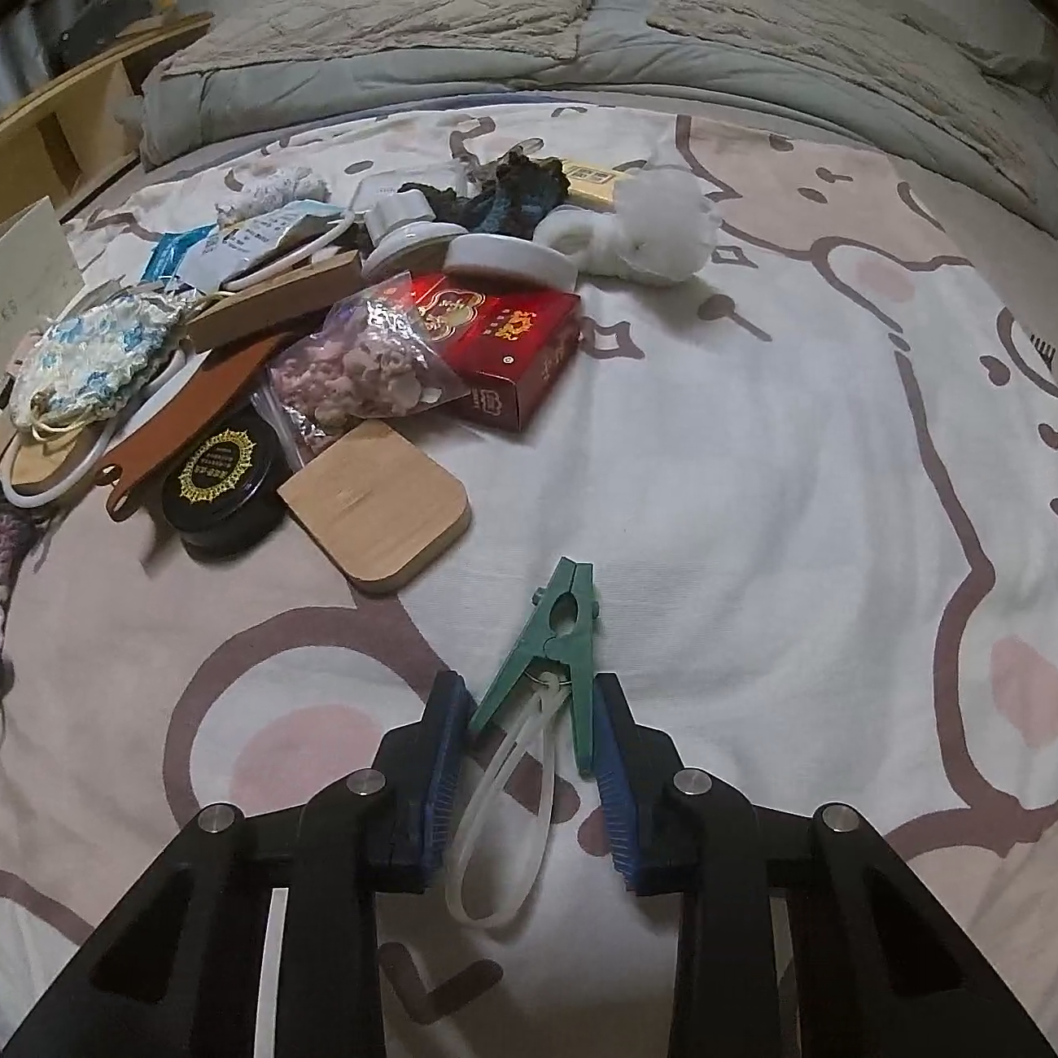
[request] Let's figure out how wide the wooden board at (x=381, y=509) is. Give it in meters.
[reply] About 0.041 meters
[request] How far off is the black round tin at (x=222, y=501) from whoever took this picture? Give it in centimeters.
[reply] About 13.6 centimeters
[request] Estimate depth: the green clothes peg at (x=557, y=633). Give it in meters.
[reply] About 0.127 meters
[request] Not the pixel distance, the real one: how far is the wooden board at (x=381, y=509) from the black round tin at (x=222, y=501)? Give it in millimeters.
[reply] About 53 millimeters
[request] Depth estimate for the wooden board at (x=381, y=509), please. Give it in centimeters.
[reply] About 14.0 centimeters
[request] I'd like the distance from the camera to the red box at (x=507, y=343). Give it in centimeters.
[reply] About 14.9 centimeters
